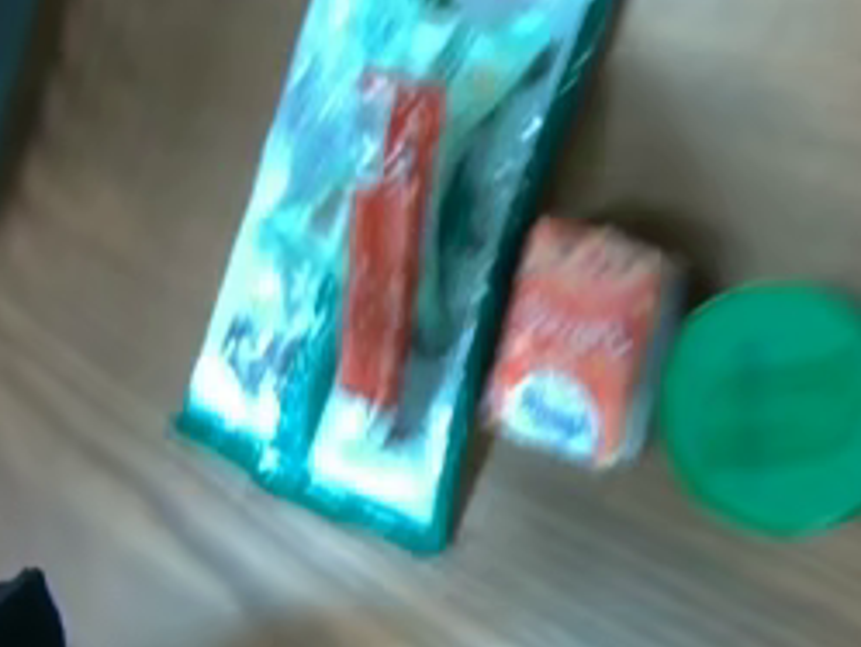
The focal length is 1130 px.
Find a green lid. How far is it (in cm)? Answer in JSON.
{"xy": [786, 399], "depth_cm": 28.7}
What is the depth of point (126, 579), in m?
0.51
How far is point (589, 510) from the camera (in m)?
0.40
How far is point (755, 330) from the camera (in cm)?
29.2
